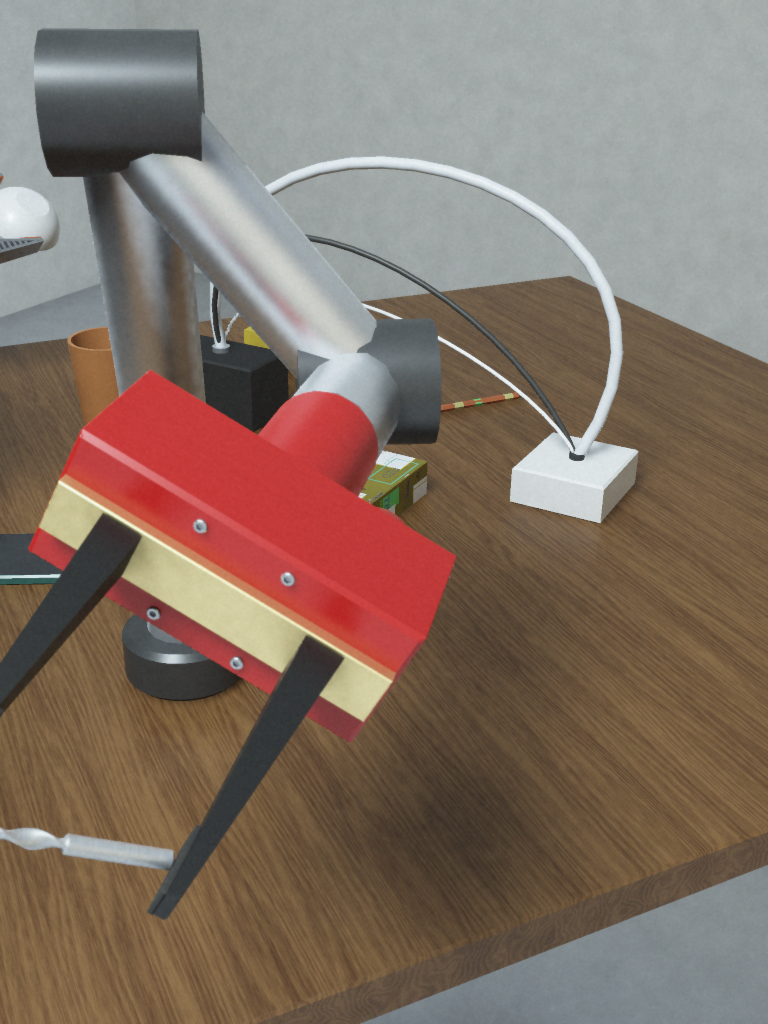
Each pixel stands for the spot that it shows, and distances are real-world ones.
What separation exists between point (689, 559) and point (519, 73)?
3.082 metres

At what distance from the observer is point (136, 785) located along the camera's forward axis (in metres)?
0.678

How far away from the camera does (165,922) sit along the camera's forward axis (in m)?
0.586

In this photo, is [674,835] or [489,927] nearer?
[489,927]

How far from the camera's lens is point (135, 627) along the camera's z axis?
76.4 centimetres

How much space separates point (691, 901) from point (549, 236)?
2.589 m

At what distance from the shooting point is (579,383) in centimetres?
128.0

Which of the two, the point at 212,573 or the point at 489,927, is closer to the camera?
the point at 212,573

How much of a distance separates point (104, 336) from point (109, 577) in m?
0.726

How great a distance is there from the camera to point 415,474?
99.9 centimetres

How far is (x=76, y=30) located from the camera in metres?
0.502

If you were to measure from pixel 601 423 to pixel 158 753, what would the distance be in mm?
485

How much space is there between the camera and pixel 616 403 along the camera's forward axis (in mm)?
1228

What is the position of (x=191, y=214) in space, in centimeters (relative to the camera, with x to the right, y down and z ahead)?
(-8.4, -13.0, 52.0)

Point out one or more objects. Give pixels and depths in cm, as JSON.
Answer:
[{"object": "pencil", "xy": [480, 402], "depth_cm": 121.3}]

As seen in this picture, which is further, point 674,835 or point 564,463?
point 564,463

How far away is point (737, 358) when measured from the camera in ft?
4.465

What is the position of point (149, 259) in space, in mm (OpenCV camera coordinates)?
(-110, -119, 558)
